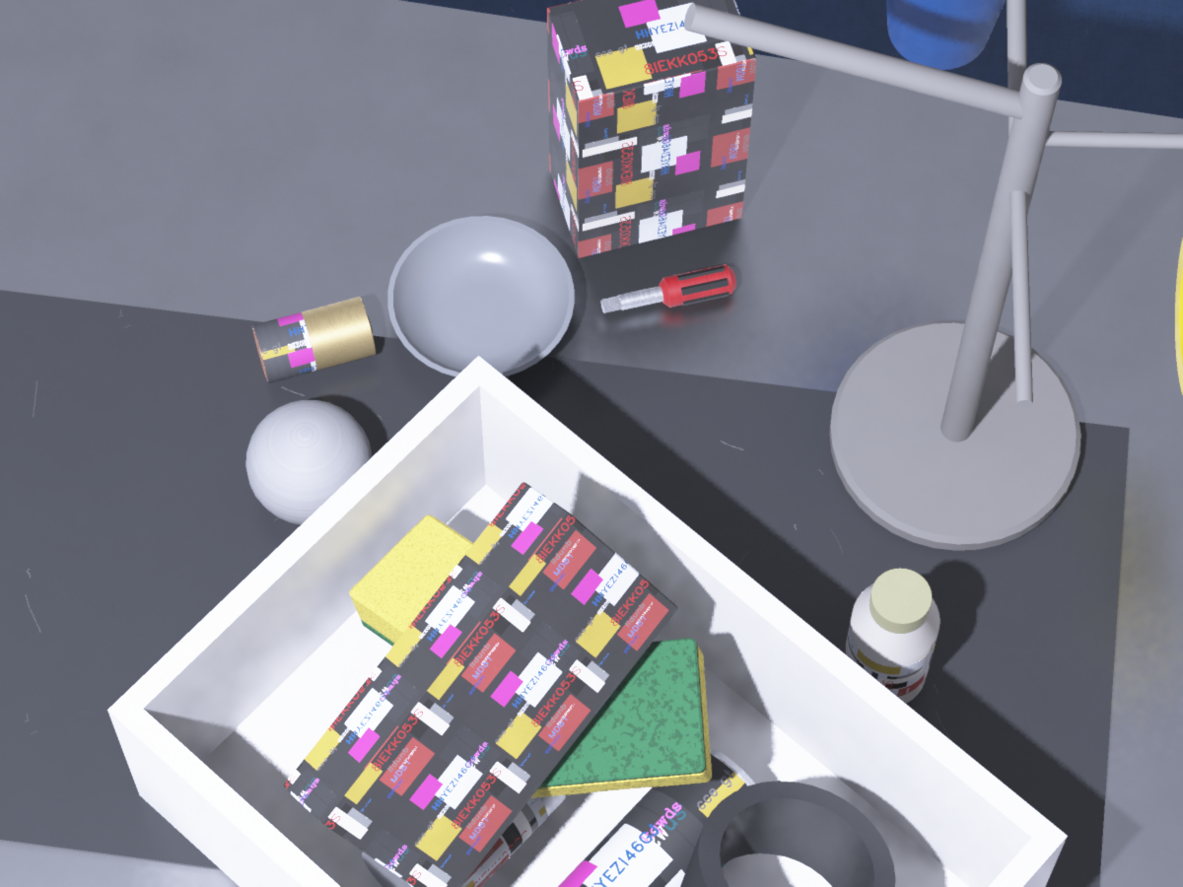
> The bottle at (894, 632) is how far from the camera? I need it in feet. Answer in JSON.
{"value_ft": 5.0}
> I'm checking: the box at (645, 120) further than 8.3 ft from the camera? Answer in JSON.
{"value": false}
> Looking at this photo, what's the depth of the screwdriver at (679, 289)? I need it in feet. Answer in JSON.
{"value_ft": 5.6}
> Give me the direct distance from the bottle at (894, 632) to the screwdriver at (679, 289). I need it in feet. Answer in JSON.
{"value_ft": 0.9}
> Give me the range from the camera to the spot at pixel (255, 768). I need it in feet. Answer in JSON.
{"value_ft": 5.2}
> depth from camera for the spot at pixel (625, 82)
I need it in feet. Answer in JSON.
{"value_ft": 5.2}
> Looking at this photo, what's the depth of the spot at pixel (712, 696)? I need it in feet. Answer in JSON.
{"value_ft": 5.3}
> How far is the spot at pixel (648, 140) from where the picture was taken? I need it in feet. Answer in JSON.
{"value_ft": 5.4}
